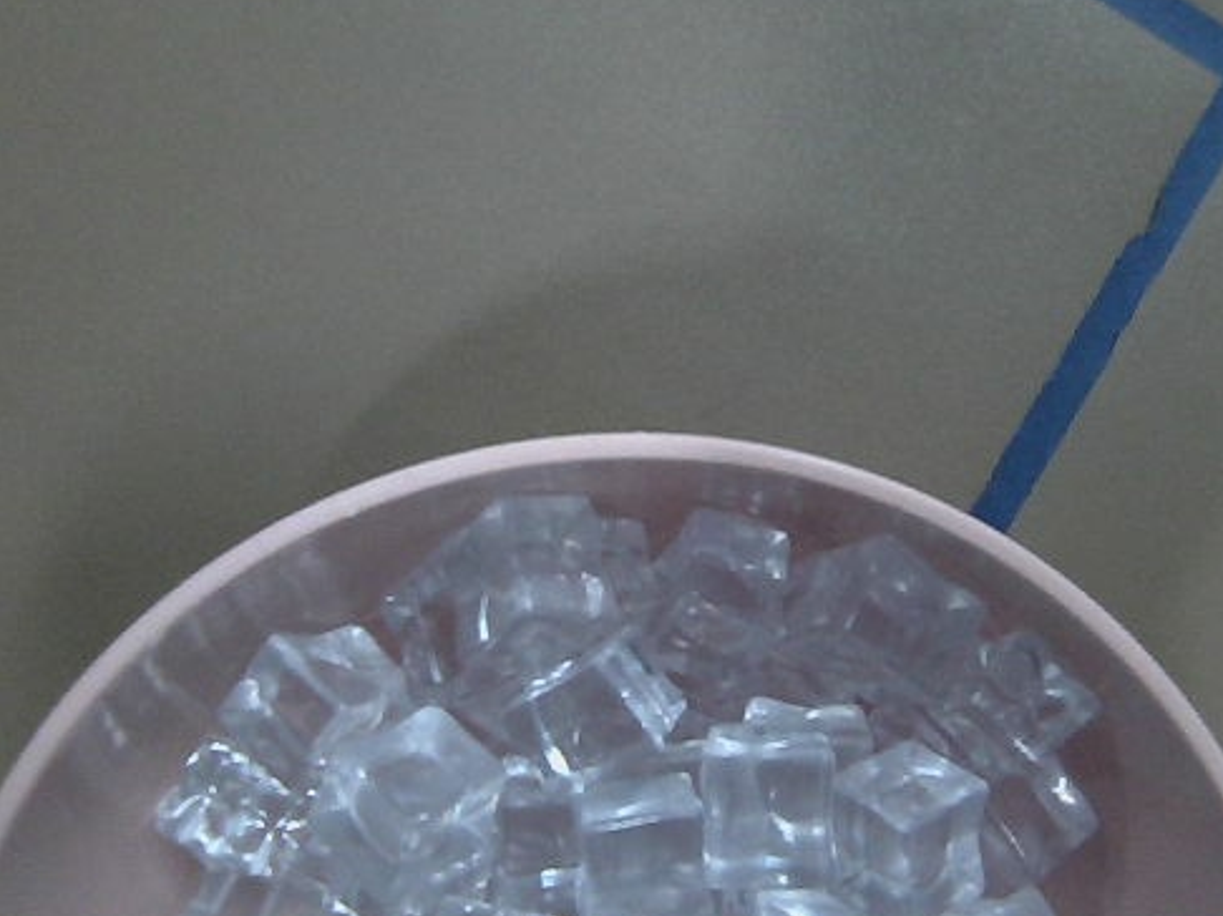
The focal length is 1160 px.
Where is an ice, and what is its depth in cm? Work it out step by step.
Position in the image: (909, 809)
Edges: (836, 831), (977, 831)
Size in the image = 977 - 836 = 141 px
True size ~ 2.5 cm
Depth = focal length * true size / size in the image = 1160 * 2.5 / 141 = 20.6 cm
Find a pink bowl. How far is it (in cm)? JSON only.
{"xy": [64, 897], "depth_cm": 18.2}
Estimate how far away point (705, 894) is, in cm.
20.1
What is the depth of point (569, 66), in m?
0.253
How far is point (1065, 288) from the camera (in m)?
0.262
